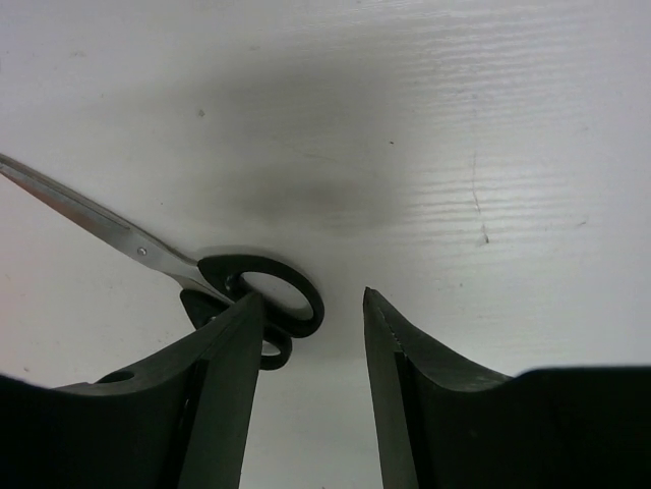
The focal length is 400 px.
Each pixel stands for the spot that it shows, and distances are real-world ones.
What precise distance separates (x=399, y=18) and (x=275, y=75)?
0.155 ft

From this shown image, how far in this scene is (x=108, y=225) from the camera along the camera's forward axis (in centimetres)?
18.2

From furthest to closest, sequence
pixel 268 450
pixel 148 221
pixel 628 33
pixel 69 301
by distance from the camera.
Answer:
pixel 268 450
pixel 69 301
pixel 148 221
pixel 628 33

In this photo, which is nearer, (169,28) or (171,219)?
(169,28)

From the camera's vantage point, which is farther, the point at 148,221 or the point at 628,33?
the point at 148,221

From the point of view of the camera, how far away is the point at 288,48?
0.465ft

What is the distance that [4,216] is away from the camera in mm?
186

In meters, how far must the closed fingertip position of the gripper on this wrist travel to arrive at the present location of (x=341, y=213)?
0.044

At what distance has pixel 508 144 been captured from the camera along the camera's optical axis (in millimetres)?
154

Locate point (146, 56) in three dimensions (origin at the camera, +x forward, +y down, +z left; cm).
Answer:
(14.6, -7.0, 6.6)

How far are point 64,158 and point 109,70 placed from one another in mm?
46

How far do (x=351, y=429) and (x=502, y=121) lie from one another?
0.199 metres

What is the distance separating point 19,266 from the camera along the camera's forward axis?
7.93 inches

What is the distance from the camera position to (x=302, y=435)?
26.0 centimetres

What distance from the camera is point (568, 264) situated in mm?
180

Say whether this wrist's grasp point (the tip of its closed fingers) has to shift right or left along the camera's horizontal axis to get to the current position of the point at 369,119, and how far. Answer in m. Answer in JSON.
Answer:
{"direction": "right", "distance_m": 0.021}

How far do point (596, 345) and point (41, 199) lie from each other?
0.908 ft

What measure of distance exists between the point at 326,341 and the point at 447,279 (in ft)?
0.235

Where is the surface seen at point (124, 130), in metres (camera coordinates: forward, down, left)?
(0.161, -0.047, 0.082)

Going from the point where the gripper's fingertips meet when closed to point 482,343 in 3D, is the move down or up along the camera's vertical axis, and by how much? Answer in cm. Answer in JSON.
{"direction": "down", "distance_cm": 3.1}

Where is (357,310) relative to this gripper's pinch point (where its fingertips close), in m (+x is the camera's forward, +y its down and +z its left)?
(0.053, 0.012, -0.020)

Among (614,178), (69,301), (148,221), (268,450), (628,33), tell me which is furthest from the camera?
(268,450)

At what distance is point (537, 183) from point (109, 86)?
17.3cm

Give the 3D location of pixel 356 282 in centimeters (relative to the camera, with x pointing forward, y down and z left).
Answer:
(19.3, 1.7, -1.4)

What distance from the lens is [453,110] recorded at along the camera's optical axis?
149mm

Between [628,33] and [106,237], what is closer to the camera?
[628,33]

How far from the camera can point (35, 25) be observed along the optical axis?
0.143 meters
